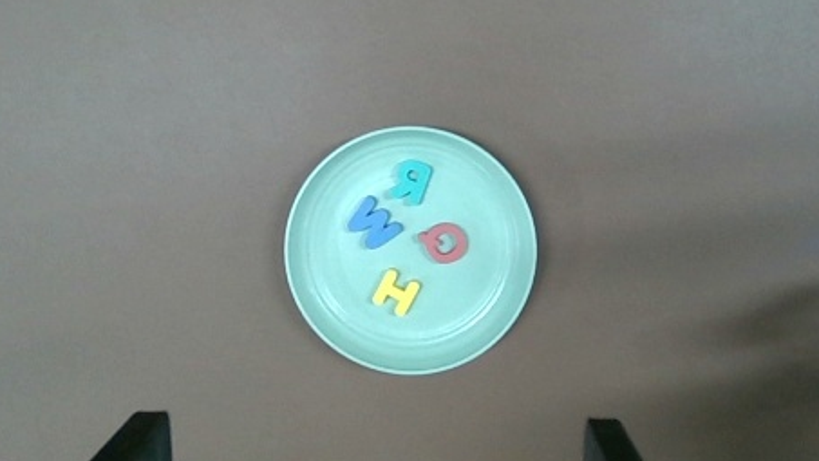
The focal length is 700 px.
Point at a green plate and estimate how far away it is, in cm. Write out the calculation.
Position in the image: (472, 266)
Edges: (284, 250), (536, 250)
Apparent span = 536 - 284 = 252 px
True span: about 20.1 cm
Depth = focal length * true span / apparent span = 700 * 20.1 / 252 = 55.8 cm
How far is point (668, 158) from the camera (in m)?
0.57
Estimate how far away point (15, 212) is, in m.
0.58
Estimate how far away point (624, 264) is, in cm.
58.4
